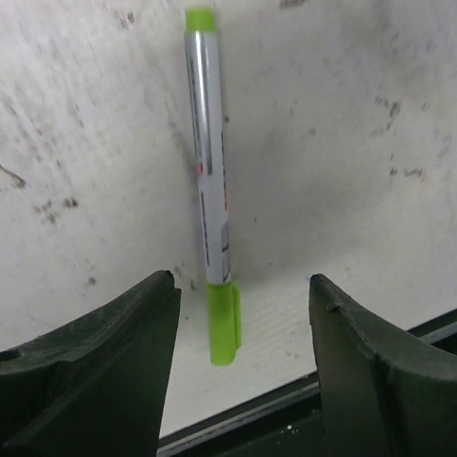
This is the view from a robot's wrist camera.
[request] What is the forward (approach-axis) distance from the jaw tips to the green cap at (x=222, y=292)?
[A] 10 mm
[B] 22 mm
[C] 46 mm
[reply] [A] 10 mm
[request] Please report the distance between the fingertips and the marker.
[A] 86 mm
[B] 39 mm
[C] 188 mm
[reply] [A] 86 mm
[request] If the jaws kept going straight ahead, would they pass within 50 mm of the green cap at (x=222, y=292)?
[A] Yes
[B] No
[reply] [A] Yes
